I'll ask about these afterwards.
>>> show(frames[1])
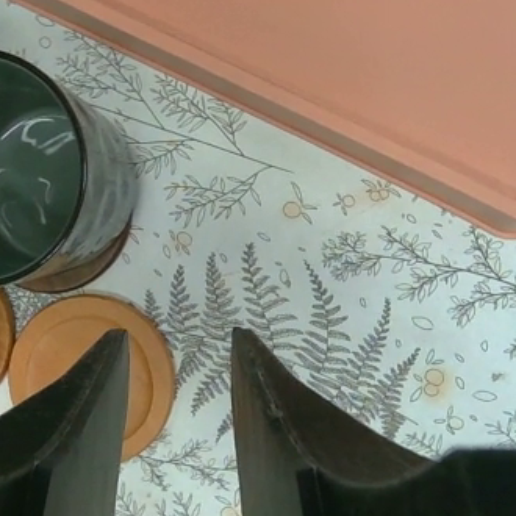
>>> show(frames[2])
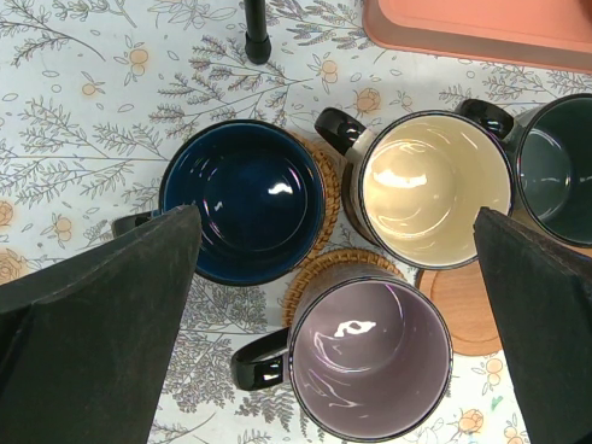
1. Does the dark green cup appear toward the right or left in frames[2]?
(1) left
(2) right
2
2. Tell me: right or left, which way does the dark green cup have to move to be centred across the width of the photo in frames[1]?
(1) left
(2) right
2
